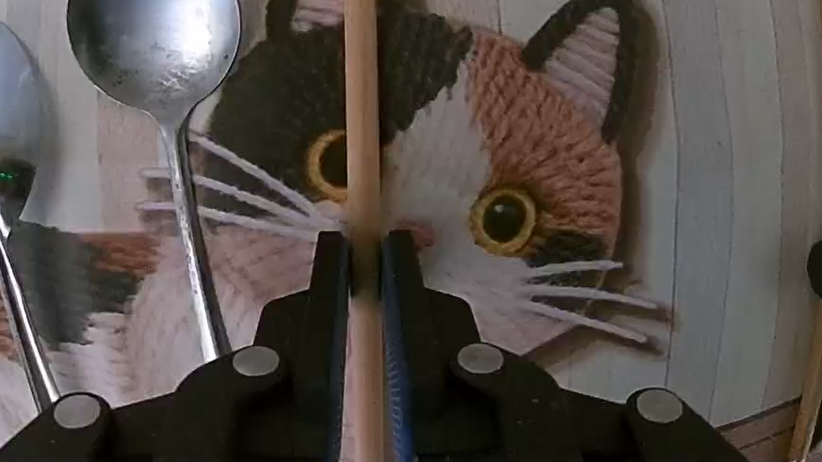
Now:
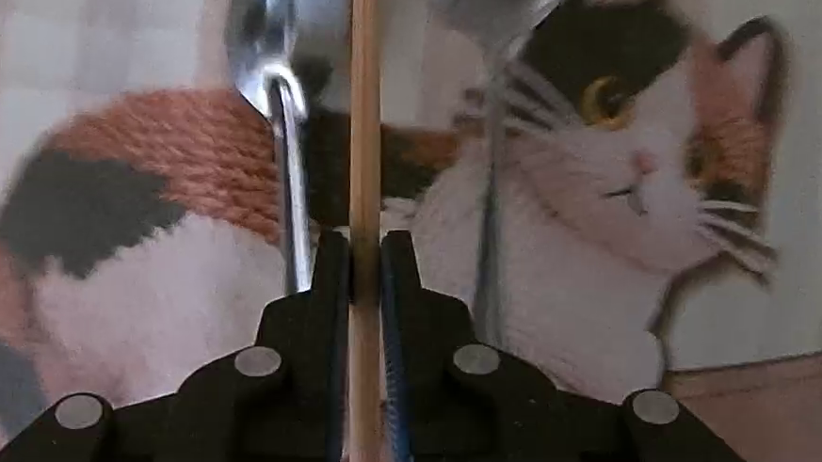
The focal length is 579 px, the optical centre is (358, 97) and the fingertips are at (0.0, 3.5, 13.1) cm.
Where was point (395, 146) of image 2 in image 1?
[87, 255]
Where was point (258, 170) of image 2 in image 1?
out of view
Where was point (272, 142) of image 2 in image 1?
out of view
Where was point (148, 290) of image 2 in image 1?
out of view
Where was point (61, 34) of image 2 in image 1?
out of view
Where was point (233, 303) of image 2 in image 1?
[1, 413]
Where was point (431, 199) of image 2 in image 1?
[140, 310]
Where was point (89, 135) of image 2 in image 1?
out of view
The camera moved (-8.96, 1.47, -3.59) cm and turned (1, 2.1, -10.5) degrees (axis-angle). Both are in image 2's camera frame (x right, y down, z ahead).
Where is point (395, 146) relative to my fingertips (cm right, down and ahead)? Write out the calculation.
Same point in image 1: (87, 255)
Lens distortion: too large to triangulate
Estimated depth ≈ 16.4 cm
Right of the camera = (x − centre x) × depth / focal length = (395 − 358) × 16.4 / 579 = 1.0 cm
Down from the camera = (y − centre y) × depth / focal length = (146 − 97) × 16.4 / 579 = 1.4 cm
Offset = (right, down, depth) − fingertips = (1.0, 1.4, 16.4) − (0.0, 3.5, 13.1) = (1.0, -2.1, 3.3) cm
Between the fingers? no
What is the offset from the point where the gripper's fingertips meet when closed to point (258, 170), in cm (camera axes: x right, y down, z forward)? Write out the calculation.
Same point in image 1: out of view, so can't triangulate
Estimated depth ≈ 16.1 cm
Right of the camera = (x − centre x) × depth / focal length = (258 − 358) × 16.1 / 579 = -2.8 cm
Down from the camera = (y − centre y) × depth / focal length = (170 − 97) × 16.1 / 579 = 2.0 cm
Offset = (right, down, depth) − fingertips = (-2.8, 2.0, 16.1) − (0.0, 3.5, 13.1) = (-2.8, -1.5, 3.0) cm
Between the fingers? no
